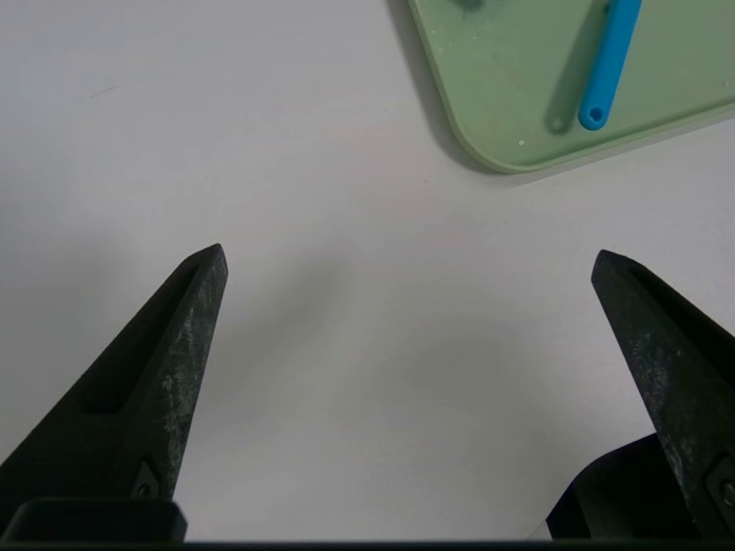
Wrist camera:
Straight-line distance, the spot at (708, 434) to the spot at (360, 29)?
A) 86 centimetres B) 44 centimetres C) 169 centimetres D) 22 centimetres
D
Straight-line distance, the spot at (398, 164) to the spot at (150, 469)?
A) 40 centimetres B) 19 centimetres
B
Straight-line distance, the spot at (272, 76) to the spot at (80, 206)?
A) 10 centimetres B) 18 centimetres
A
Depth of the spot at (272, 76) from the viewer?
A) 83 centimetres B) 44 centimetres C) 23 centimetres D) 12 centimetres
C
Which sits closer to the camera, the spot at (708, 434) or the spot at (398, 164), in this frame?
A) the spot at (708, 434) B) the spot at (398, 164)
A
Tell which is farther away: the spot at (80, 206) or the spot at (150, 469).
A) the spot at (80, 206) B) the spot at (150, 469)
A
Camera-to-spot at (360, 29) range?
A) 15 centimetres B) 24 centimetres
B
